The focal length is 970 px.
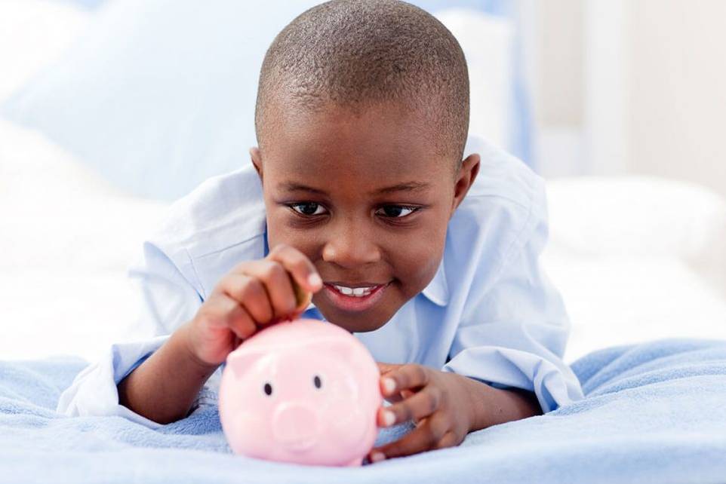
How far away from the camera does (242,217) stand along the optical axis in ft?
4.02

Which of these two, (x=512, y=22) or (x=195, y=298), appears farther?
(x=512, y=22)

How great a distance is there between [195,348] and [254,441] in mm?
169

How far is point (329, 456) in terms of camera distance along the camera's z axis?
2.53 ft

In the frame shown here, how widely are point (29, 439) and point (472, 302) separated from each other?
1.98 ft

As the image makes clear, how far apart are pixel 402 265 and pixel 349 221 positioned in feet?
0.35

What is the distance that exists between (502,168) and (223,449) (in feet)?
2.07

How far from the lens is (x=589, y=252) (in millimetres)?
2104

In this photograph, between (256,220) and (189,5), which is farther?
(189,5)

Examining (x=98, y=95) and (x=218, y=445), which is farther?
(x=98, y=95)

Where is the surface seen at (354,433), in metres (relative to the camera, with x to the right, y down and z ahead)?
(-0.01, 0.15, 0.77)

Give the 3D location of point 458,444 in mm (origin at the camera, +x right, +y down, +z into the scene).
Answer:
(90, 190, 913)

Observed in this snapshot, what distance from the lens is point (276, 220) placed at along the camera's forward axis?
41.6 inches

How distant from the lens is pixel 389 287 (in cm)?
108

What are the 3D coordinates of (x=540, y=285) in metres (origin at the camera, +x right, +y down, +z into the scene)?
(0.24, 0.06, 1.32)

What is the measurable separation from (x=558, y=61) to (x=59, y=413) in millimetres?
2462

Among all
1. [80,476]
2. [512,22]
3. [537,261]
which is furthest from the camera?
[512,22]

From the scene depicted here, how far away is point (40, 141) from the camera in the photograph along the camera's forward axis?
226 cm

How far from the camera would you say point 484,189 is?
51.4 inches

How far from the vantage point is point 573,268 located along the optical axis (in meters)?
1.95

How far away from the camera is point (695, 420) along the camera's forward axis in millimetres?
881

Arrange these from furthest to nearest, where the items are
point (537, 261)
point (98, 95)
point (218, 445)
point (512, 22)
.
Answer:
point (512, 22), point (98, 95), point (537, 261), point (218, 445)

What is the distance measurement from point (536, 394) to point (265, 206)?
399mm
